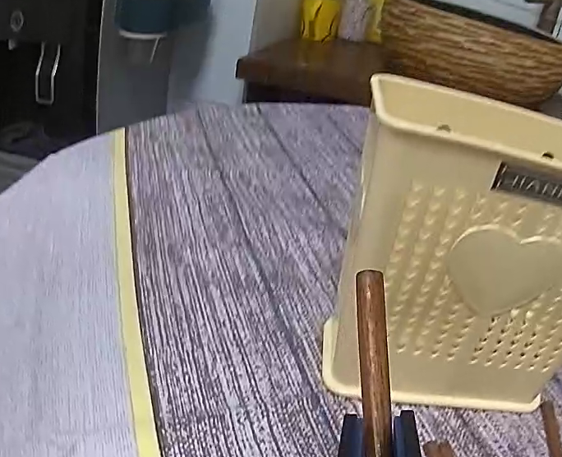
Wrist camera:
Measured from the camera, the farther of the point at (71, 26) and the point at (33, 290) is the point at (71, 26).
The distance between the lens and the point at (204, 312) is 0.30 metres.
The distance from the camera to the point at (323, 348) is 0.28 metres.
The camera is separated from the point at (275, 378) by 0.26 metres.
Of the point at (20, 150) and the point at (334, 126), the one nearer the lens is the point at (334, 126).
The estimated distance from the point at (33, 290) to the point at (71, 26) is 0.53 metres.
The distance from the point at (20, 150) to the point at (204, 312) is 0.71 metres.
